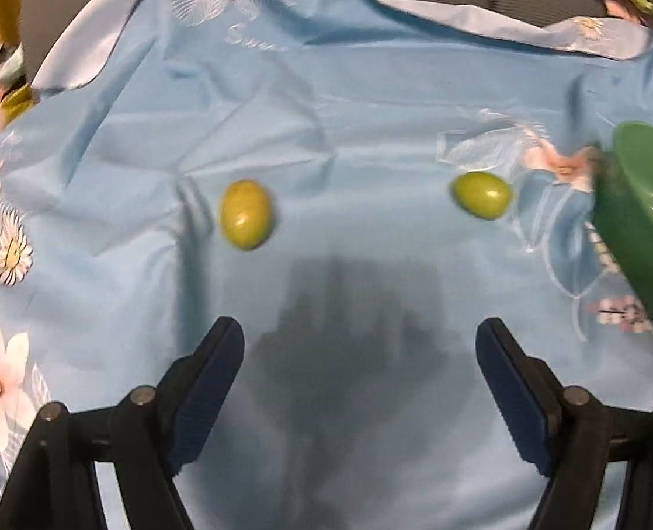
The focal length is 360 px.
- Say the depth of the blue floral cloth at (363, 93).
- 13 inches
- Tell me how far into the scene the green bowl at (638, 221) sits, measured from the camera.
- 7 inches
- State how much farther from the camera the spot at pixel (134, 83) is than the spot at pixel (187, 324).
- 6 inches
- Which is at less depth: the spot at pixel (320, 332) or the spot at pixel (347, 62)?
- the spot at pixel (320, 332)
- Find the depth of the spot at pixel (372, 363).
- 8 inches
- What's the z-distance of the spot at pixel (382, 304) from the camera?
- 8 inches
